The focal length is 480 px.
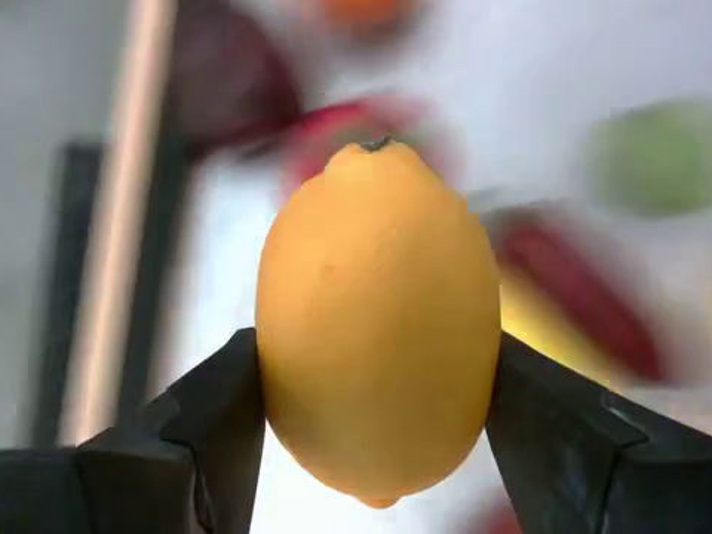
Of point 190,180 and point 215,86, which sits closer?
point 215,86

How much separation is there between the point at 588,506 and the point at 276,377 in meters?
0.05

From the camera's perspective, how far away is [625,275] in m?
0.27

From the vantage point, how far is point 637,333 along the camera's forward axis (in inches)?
9.41

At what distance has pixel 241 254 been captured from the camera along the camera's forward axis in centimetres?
25.9

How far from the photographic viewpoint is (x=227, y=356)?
0.290 ft

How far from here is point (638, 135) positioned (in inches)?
9.00

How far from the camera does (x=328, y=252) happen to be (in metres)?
0.08

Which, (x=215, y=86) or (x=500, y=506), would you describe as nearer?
(x=215, y=86)

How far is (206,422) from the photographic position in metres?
0.06

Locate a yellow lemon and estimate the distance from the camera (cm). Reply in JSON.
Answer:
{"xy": [377, 313], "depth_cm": 7.8}

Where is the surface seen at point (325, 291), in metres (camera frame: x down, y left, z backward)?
(0.004, 0.005, -0.079)

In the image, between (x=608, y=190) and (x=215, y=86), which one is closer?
(x=215, y=86)

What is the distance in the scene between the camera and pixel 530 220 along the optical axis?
0.869 feet

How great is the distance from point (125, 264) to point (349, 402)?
19.9 centimetres

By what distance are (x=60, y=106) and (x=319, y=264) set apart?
0.27 metres

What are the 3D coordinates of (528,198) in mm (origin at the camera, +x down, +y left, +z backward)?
(-37, -93, -266)

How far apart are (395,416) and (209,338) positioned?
19.4 centimetres
